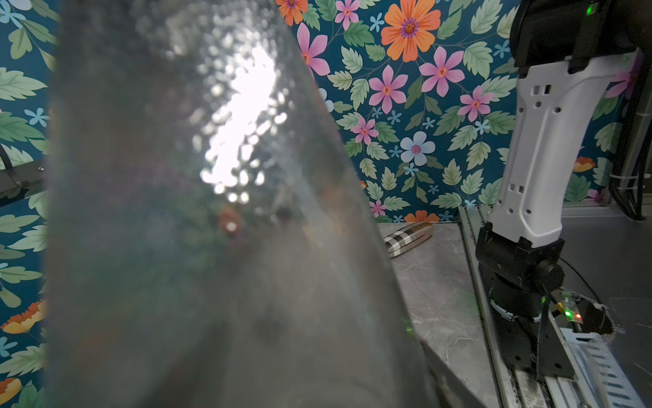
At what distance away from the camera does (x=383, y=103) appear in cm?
57.1

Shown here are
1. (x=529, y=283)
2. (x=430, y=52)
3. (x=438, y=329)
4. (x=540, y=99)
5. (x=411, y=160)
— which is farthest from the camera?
(x=411, y=160)

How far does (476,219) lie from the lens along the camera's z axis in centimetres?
57.9

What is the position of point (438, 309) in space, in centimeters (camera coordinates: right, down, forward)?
(22.7, 17.9, 41.8)

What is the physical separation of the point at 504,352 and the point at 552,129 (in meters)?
0.29

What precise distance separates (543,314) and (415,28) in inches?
21.04

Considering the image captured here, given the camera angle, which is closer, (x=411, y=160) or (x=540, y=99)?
(x=540, y=99)

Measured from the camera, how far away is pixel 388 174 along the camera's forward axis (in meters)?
0.66

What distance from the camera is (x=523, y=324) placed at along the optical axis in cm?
34.3

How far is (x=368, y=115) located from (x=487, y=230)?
0.39 m

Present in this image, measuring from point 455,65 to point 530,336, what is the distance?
1.603ft

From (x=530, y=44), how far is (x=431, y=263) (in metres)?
0.39

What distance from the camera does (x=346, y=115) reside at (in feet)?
2.01

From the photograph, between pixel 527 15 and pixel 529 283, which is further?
pixel 529 283

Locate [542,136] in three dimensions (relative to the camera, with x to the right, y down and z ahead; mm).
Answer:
(239, -68, 237)

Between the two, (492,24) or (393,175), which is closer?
(492,24)

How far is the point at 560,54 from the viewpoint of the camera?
221 millimetres

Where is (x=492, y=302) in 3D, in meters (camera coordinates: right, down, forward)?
(0.299, 0.153, 0.382)

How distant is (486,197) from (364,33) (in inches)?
19.33

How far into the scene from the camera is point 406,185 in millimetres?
652

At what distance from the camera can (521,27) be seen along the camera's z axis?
0.803 feet

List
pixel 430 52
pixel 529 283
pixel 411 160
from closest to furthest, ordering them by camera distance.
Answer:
pixel 529 283, pixel 430 52, pixel 411 160

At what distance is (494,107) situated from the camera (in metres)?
0.50
